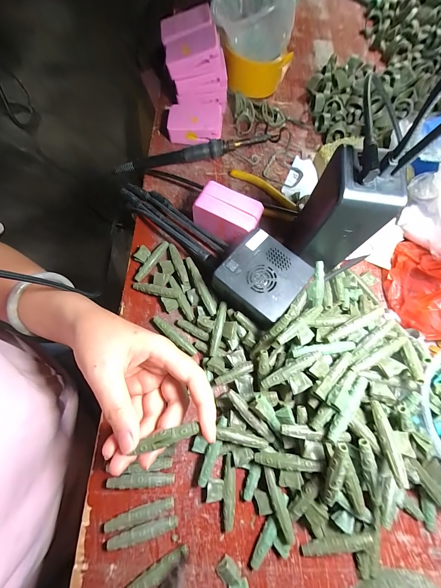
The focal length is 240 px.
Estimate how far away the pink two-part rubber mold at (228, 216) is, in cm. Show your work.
Opposite edges: (195, 200), (255, 228)
True size across the line of sight: about 7.6 cm
Apparent size = sqrt((255 - 195)^2 + (228 - 200)^2) = 66 px
Depth = focal length * true size / apparent size = 240 * 7.6 / 66 = 27.6 cm
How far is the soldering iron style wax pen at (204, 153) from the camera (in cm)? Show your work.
Opposite edges: (118, 173), (270, 134)
True size across the line of sight: about 20.7 cm
Apparent size = sqrt((270 - 118)^2 + (173 - 134)^2) = 157 px
Depth = focal length * true size / apparent size = 240 * 20.7 / 157 = 31.6 cm
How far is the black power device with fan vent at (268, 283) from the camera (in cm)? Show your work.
Opposite edges: (229, 254), (292, 302)
True size across the line of sight: about 8.0 cm
Apparent size = sqrt((292 - 229)^2 + (302 - 254)^2) = 79 px
Depth = focal length * true size / apparent size = 240 * 8.0 / 79 = 24.3 cm
